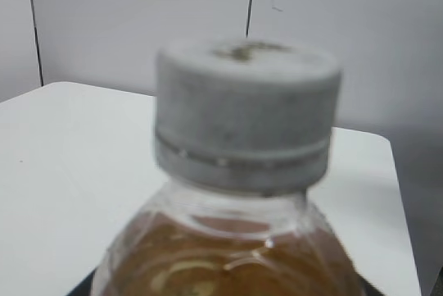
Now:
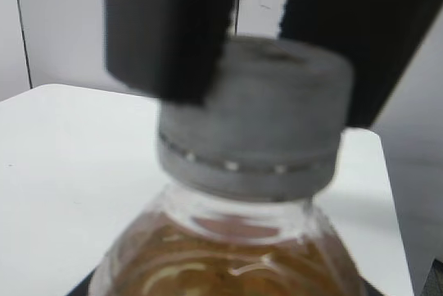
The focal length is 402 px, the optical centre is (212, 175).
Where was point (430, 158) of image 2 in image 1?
[441, 164]
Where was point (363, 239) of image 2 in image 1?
[374, 243]
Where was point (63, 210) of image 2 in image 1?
[73, 207]
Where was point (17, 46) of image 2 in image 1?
[29, 44]
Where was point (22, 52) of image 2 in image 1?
[34, 50]
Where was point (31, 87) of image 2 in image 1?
[42, 85]
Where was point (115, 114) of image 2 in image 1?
[125, 113]
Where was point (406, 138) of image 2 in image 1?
[417, 143]
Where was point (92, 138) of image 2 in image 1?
[103, 137]
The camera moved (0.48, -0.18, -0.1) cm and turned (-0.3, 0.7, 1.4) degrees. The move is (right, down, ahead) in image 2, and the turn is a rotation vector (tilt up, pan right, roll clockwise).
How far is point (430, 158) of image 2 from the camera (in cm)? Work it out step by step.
In image 1: (441, 164)
Lens distortion: small
Without the rotation = (441, 164) rotated by (0.3, -0.7, -1.4) degrees = (434, 156)
Shift in x = 434 - 430 = 4 px, too small to triangulate
Estimated depth: about 60.7 cm
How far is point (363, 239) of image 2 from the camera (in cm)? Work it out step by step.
In image 1: (374, 243)
Lens distortion: small
Without the rotation = (374, 243) rotated by (0.3, -0.7, -1.4) degrees = (370, 237)
Shift in x = 370 - 363 = 7 px, too small to triangulate
Estimated depth: about 37.5 cm
